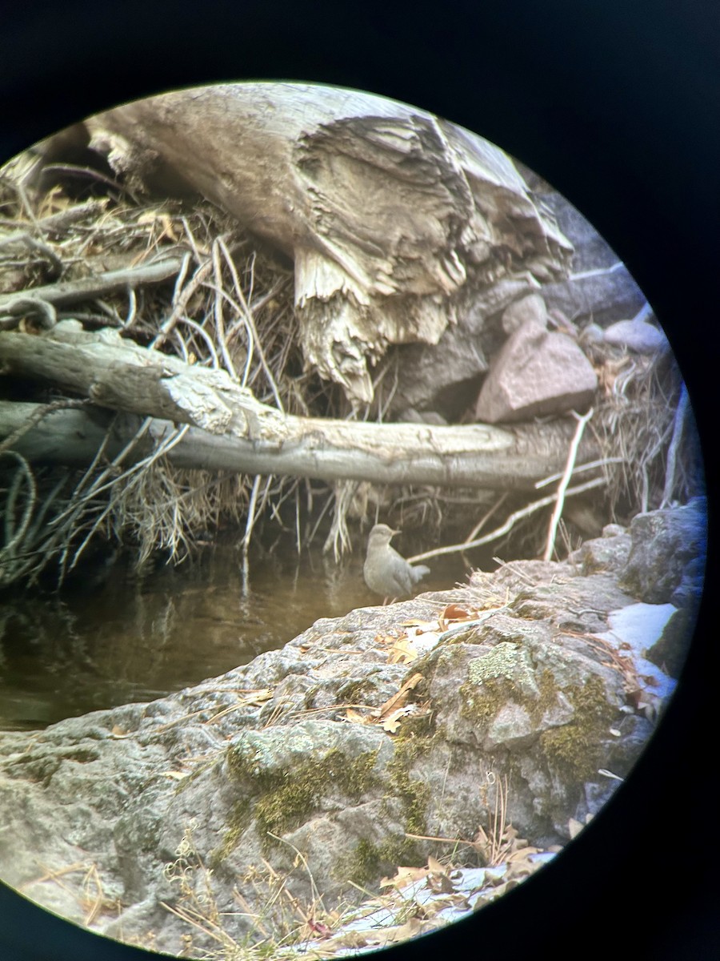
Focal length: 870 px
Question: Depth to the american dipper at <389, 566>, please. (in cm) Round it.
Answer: Roughly 184 centimeters

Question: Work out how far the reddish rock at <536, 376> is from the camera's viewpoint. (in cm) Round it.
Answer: Roughly 187 centimeters

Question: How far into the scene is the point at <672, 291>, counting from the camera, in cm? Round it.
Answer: Roughly 182 centimeters

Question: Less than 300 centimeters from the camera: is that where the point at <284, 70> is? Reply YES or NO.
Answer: YES

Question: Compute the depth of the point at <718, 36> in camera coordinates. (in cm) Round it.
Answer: Roughly 163 centimeters

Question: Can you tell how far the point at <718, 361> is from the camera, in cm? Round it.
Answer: Roughly 183 centimeters

